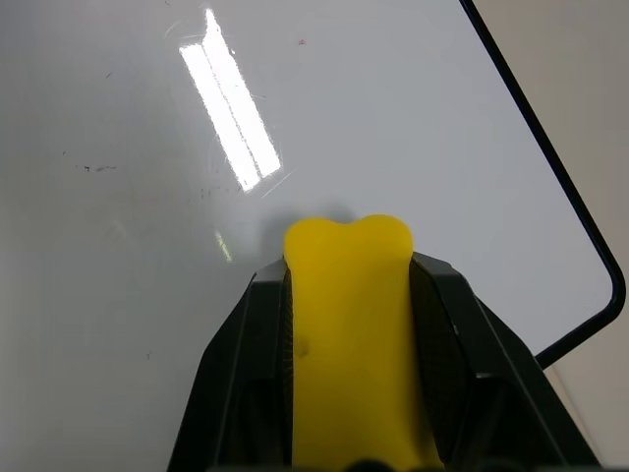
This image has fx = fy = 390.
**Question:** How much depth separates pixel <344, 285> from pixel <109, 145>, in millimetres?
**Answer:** 23 millimeters

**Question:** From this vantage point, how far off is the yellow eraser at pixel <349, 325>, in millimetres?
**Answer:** 87 millimeters

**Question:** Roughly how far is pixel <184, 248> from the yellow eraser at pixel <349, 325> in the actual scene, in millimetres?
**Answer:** 51 millimeters

